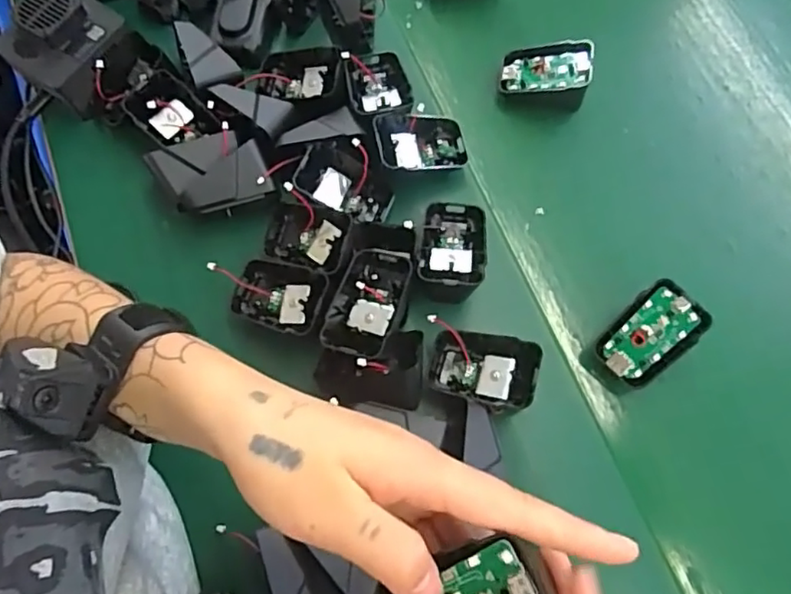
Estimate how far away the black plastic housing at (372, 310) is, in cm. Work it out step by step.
Edges: (384, 249), (353, 355)
Actual size: about 7.1 cm
Size in the image = sqrt((384 - 353)^2 + (355 - 249)^2) = 110 px
Focal length: about 600 px
Depth = focal length * actual size / size in the image = 600 * 7.1 / 110 = 38.7 cm
